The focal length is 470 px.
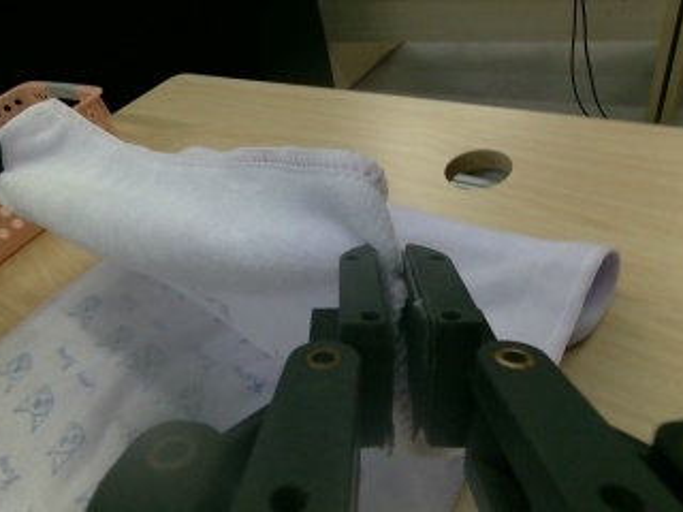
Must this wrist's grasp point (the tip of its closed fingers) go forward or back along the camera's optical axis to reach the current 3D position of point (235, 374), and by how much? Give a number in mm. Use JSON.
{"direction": "forward", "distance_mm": 155}

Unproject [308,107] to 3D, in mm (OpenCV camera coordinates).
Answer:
(-35, -160, 501)

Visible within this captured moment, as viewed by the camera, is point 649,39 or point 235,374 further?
point 649,39

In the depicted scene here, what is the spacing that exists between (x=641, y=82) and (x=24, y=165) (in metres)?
1.499

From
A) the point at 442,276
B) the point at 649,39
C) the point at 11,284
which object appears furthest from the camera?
the point at 649,39

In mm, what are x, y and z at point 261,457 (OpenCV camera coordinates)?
(-9, 23, 52)

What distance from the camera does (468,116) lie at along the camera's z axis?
39.8 cm

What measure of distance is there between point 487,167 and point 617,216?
0.360ft

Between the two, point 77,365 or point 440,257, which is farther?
point 77,365

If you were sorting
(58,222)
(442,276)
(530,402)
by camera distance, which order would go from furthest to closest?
(58,222), (442,276), (530,402)

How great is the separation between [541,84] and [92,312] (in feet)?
5.127

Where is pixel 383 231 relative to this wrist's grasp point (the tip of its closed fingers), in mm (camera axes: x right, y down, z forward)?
(0, -13, 5)

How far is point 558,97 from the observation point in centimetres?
144.0

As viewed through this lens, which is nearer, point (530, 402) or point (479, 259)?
point (530, 402)

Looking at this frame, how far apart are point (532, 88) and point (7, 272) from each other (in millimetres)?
1541

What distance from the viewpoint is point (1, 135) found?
28.3cm

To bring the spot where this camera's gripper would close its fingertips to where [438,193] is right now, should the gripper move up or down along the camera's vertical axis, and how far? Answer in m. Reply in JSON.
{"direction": "up", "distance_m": 0.052}

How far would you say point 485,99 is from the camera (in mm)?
1563

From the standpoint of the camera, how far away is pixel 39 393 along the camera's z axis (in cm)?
29.9

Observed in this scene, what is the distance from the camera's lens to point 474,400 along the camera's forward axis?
0.254 ft

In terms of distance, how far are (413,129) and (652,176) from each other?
0.621 ft

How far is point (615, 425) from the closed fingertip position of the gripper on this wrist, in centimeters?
15.1

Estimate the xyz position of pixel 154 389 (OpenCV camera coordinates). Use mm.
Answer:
(-111, 79, 277)

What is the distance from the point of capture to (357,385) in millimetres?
65

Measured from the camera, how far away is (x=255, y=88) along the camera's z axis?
0.585 metres

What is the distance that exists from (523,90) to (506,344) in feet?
5.422

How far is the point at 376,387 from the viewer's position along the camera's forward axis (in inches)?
3.10
